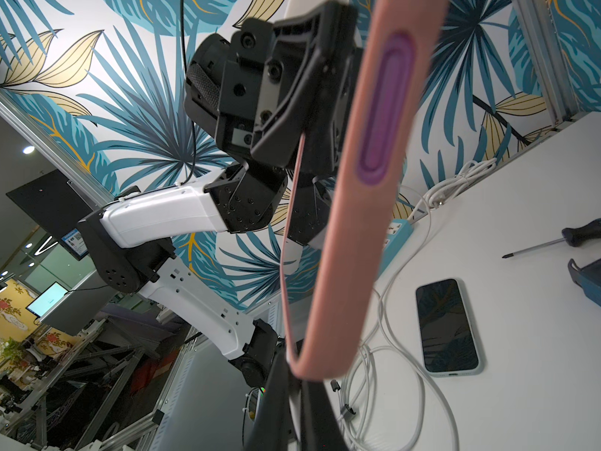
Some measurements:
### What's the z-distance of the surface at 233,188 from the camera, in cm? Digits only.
24.9

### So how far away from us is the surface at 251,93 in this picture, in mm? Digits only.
163

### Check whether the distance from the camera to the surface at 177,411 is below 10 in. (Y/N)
N

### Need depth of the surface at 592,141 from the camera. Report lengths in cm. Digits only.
46.9

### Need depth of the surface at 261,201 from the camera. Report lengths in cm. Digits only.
24.4

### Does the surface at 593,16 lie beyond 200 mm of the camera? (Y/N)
Y

